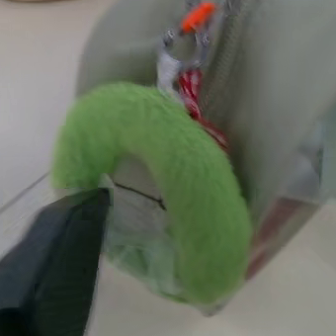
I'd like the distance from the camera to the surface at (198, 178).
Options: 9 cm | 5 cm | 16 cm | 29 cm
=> 9 cm
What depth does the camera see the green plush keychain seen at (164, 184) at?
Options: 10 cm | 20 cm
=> 10 cm
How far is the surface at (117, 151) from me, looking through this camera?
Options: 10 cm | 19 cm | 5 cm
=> 10 cm
